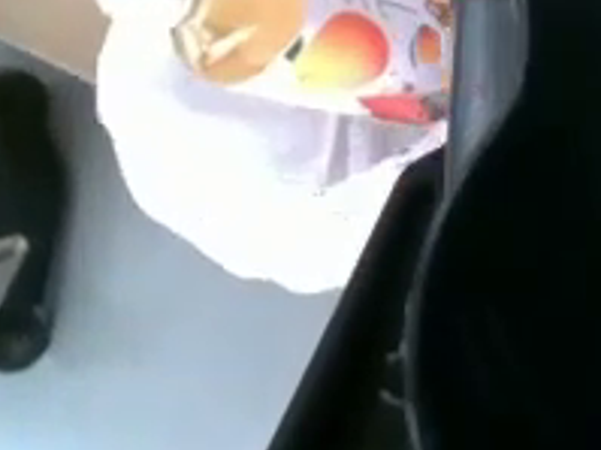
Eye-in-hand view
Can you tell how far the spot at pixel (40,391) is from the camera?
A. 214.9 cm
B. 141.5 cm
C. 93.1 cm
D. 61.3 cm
A
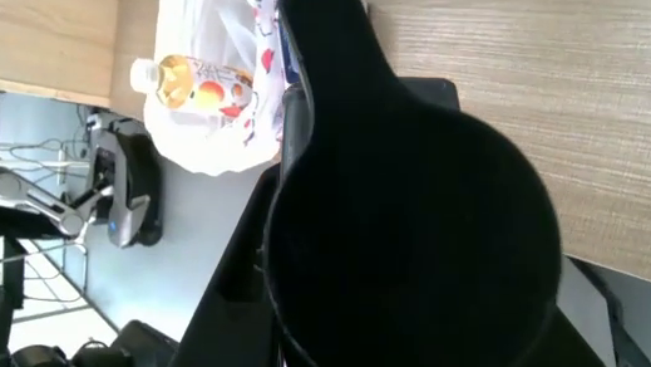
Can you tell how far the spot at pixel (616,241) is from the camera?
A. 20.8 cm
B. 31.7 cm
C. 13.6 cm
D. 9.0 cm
B
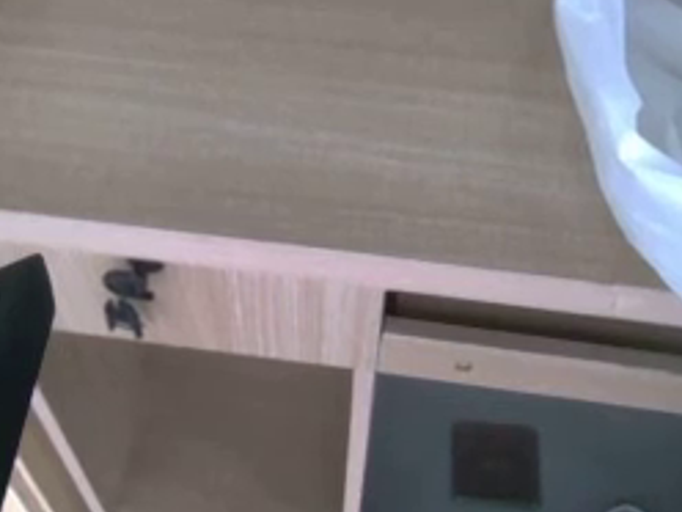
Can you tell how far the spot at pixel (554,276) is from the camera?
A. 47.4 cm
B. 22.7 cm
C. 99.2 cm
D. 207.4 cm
A
